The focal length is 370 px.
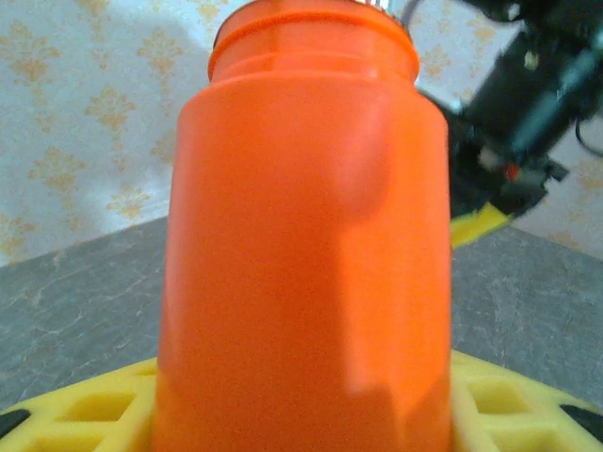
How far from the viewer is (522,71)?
7.71 inches

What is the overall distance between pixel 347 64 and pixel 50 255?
50.0cm

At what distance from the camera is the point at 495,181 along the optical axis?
0.202 metres

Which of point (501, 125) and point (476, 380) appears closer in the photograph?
point (476, 380)

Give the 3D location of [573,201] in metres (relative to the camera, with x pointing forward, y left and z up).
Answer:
(0.562, -0.424, 0.040)

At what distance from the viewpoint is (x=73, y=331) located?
1.125 ft

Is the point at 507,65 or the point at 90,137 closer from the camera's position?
the point at 507,65

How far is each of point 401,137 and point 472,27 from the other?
67.3 cm

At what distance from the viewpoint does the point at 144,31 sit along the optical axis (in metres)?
0.440

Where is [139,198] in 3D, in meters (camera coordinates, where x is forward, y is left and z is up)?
(0.515, 0.219, 0.040)

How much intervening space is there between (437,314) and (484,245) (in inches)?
20.97

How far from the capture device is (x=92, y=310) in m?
0.369

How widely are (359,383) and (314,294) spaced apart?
1.4cm

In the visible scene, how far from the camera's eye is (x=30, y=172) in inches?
16.20

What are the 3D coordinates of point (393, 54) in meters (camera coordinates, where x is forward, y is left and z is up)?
(0.065, -0.017, 0.030)

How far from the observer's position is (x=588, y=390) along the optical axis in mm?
319

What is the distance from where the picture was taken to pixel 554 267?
0.487 m

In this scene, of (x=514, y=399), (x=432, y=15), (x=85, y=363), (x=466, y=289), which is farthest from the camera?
(x=432, y=15)

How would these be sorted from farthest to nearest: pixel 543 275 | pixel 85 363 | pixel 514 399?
pixel 543 275
pixel 85 363
pixel 514 399

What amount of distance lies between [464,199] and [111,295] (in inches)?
13.94

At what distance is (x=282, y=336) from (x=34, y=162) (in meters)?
0.471

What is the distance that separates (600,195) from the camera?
537 millimetres

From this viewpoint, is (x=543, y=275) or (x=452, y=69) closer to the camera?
(x=543, y=275)
